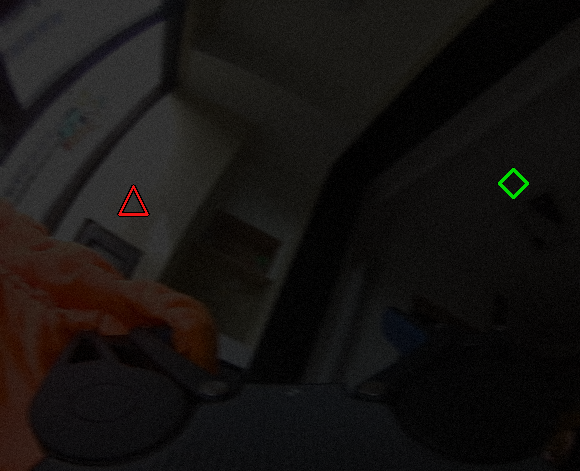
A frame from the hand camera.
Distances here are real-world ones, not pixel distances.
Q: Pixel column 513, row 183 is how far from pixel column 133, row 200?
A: 2.79m
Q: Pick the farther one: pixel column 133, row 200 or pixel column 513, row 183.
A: pixel column 513, row 183
